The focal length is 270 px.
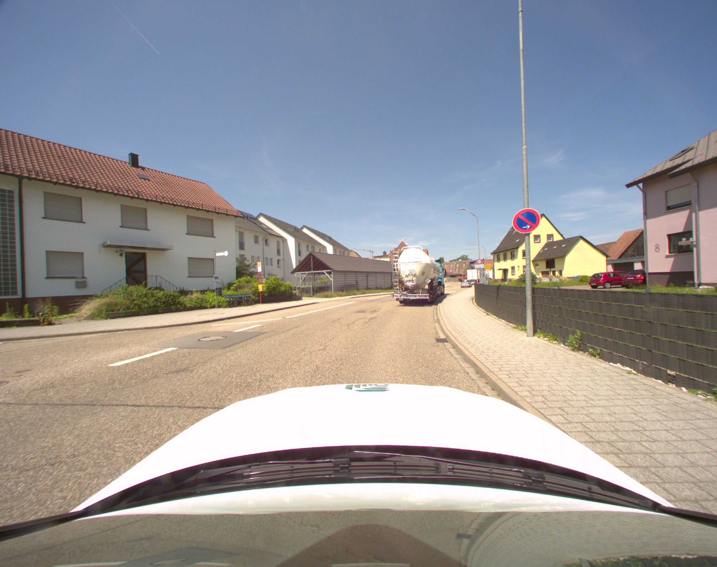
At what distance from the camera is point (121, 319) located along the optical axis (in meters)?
11.5

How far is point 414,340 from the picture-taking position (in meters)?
7.02

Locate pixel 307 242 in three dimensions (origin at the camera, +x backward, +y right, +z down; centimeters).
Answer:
(-4453, -926, -646)

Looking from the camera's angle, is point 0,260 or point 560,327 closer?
point 560,327

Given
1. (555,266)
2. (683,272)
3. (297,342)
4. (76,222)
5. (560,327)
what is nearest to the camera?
(560,327)

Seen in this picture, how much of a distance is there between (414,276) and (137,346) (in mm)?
13553

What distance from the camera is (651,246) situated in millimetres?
18809

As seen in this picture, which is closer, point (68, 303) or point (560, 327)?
point (560, 327)

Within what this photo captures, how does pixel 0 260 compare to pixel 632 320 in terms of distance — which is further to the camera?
pixel 0 260

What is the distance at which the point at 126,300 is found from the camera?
12177 millimetres

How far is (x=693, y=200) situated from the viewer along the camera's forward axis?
48.7ft

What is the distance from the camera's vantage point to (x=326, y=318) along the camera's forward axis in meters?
11.7

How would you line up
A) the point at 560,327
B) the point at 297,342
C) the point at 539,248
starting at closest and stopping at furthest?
the point at 560,327 < the point at 297,342 < the point at 539,248

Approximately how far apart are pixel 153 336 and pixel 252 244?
28.1 m

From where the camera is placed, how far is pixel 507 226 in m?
6.74

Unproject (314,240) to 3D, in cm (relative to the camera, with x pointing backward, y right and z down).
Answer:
(-5110, -927, -784)

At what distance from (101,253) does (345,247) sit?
47813 mm

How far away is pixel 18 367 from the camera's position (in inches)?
194

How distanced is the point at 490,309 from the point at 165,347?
11253 mm

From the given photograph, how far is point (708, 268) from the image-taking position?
14.3 m

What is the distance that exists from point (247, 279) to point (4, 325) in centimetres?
1070

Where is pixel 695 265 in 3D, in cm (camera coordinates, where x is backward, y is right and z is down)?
(-1485, 1838, -87)

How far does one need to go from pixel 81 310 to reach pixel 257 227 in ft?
81.8
